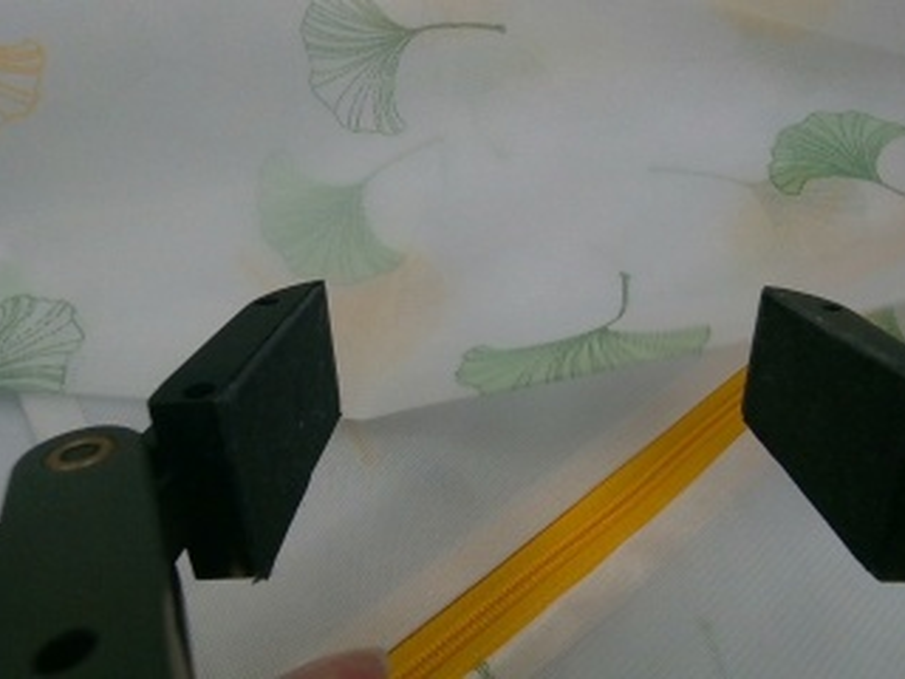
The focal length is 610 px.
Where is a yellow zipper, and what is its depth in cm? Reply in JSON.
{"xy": [609, 496], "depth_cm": 13.1}
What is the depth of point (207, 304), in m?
0.15
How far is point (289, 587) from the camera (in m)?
0.12
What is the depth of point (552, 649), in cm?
11.4
